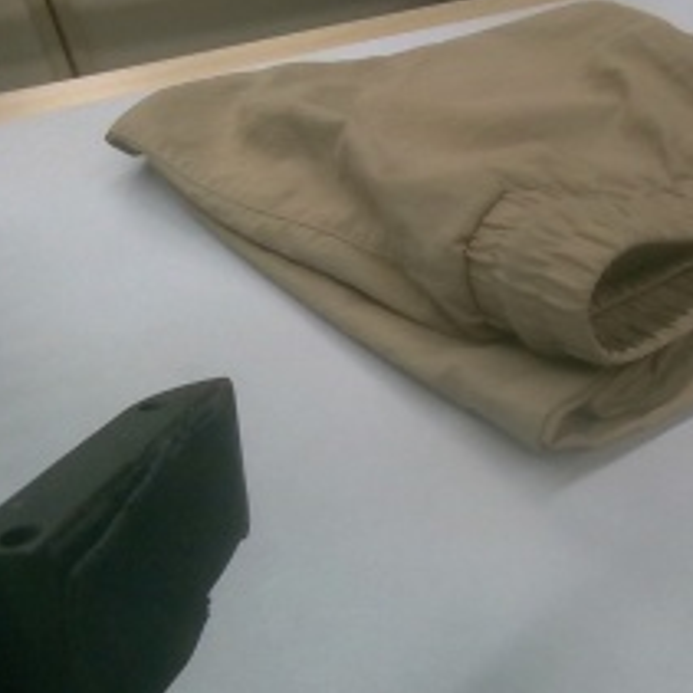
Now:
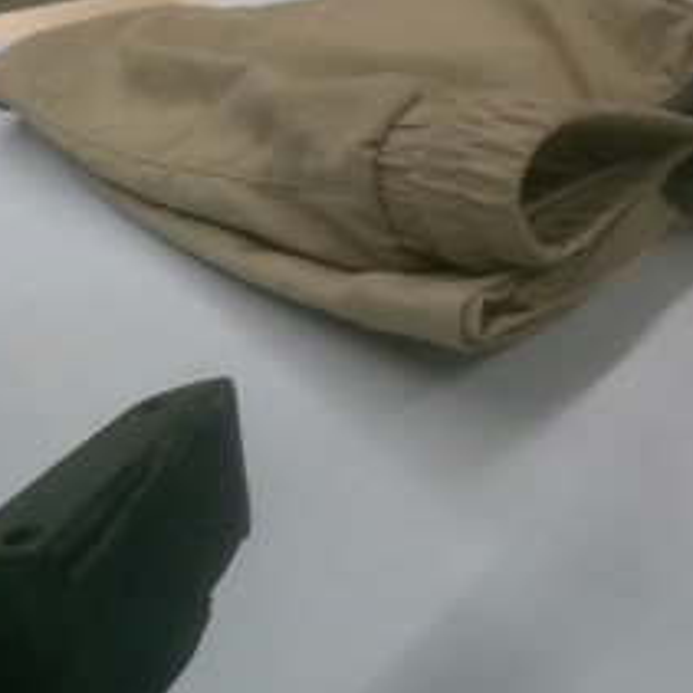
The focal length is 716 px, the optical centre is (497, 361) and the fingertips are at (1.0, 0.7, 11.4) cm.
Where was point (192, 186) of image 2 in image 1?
[308, 241]
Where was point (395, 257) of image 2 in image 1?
[481, 333]
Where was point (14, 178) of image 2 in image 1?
[140, 216]
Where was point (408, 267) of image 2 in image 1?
[492, 339]
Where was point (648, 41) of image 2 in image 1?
out of view
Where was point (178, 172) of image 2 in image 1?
[295, 226]
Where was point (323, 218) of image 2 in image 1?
[421, 292]
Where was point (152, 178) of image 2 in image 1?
[269, 229]
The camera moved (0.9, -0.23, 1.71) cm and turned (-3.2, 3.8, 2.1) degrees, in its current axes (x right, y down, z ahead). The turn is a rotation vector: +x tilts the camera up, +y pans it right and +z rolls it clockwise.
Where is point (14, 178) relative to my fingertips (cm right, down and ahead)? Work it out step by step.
In image 1: (140, 216)
Lens distortion: small
Corrected for the turn = (140, 216) rotated by (3.2, -3.8, -2.1) degrees = (67, 182)
Disparity in x = 67 − 14 = 53 px
Pixels from centre = 67 − 497 = -430 px
Depth = (focal length × move right − pixels from centre × move ahead) / disparity = (716 × 0.9 − (-430) × 1.71) / 53 = (644.4 − (-735.3)) / 53 = 1379.7 / 53 = 26.0 cm
Right of the camera ≈ -17.7 cm
Down from the camera ≈ -6.7 cm
Offset = (right, down, depth) − fingertips = (-17.7, -6.7, 26.0) − (1.0, 0.7, 11.4) = (-18.7, -7.4, 14.6) cm
Would the fingertips close on that exact spot? no
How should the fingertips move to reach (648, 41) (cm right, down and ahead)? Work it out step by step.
In image 1: out of view, so can't triangulate
Estimated depth ≈ 26.6 cm
Right of the camera = (x − centre x) × depth / focal length = (648 − 497) × 26.6 / 716 = 5.6 cm
Down from the camera = (y − centre y) × depth / focal length = (41 − 361) × 26.6 / 716 = -11.9 cm
Offset = (right, down, depth) − fingertips = (5.6, -11.9, 26.6) − (1.0, 0.7, 11.4) = (4.6, -12.6, 15.2) cm
Would the fingertips close on that exact spot? no
